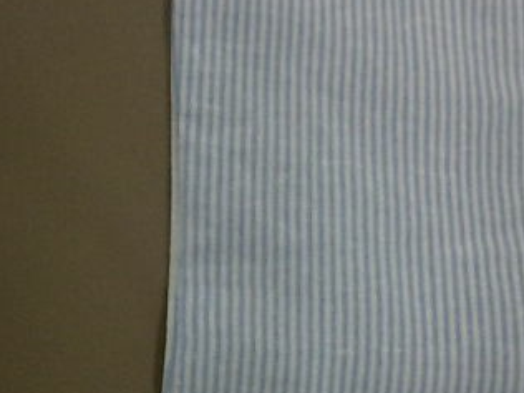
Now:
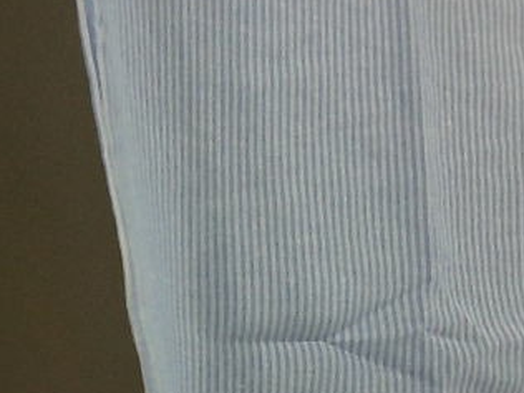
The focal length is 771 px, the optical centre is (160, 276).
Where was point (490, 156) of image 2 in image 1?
out of view
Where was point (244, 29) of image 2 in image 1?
[492, 33]
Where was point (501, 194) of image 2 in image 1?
out of view
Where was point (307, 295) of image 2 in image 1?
out of view
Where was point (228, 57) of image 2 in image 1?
[473, 67]
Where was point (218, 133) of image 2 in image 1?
[463, 161]
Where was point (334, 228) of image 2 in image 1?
out of view
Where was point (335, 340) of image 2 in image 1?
out of view
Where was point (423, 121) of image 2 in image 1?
out of view
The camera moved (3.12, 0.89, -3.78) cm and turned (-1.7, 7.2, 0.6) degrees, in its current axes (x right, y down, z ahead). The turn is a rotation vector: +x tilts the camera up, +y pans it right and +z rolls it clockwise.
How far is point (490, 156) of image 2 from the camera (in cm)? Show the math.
Same point in image 1: out of view, so can't triangulate
Estimated depth: about 24.5 cm
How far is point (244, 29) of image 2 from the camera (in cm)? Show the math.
Same point in image 1: (492, 33)
Lens distortion: small
Without the rotation = (492, 33) rotated by (1.7, -7.2, -0.6) degrees = (383, 16)
Shift in x = 383 - 244 = 139 px
Pixels from centre = 383 - 160 = 223 px
Depth = (focal length * move right - pixels from centre * move ahead) / shift = (771 * 3.12 - 223 * (-3.78)) / 139 = (2405.52 - (-842.94)) / 139 = 3248.46 / 139 = 23.4 cm
